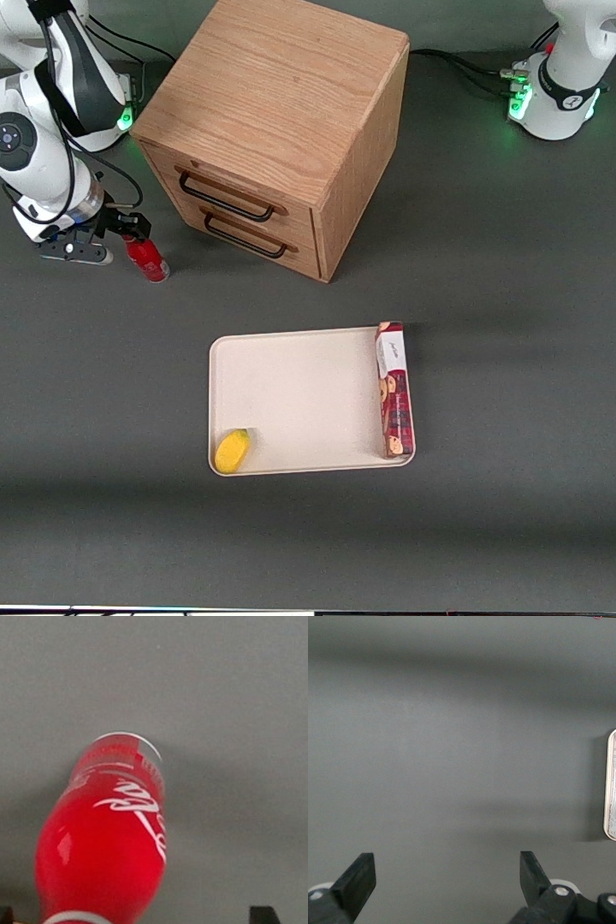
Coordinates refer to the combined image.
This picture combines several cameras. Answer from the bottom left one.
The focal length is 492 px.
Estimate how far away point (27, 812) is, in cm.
30.5
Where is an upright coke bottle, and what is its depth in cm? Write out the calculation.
Location: (102, 857)
Opposite edges: (35, 869), (147, 906)
Size in the image = sqrt((147 - 35)**2 + (906 - 869)**2) = 118 px
Actual size ~ 4.0 cm
Distance = focal length * actual size / size in the image = 492 * 4.0 / 118 = 16.7 cm
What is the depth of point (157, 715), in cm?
28.9
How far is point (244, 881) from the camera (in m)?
0.322
